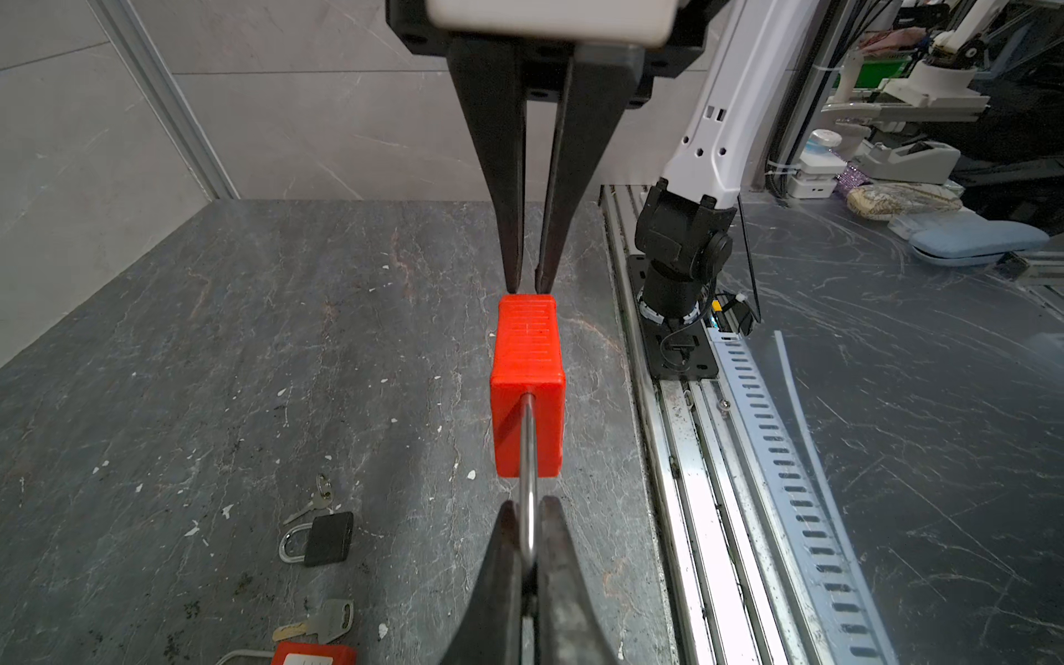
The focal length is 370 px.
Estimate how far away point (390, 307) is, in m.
0.480
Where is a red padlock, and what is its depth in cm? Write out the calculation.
Position in the image: (527, 369)
Opposite edges: (490, 386), (566, 386)
Apparent span = 566 − 490 = 76 px
Actual span ≈ 2.0 cm
Depth = focal length × actual span / apparent span = 370 × 2.0 / 76 = 9.7 cm
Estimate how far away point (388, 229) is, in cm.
60.9
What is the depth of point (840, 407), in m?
0.366
